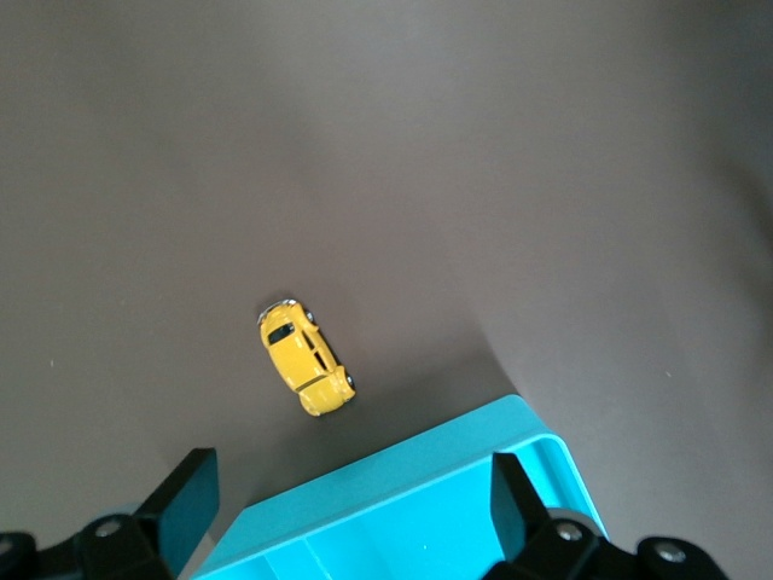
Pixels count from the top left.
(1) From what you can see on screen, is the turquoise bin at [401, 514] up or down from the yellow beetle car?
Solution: down
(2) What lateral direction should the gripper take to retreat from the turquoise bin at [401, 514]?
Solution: left
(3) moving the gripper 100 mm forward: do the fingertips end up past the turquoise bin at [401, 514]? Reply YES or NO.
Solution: NO
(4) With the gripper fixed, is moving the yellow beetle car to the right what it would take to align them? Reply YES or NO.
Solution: YES
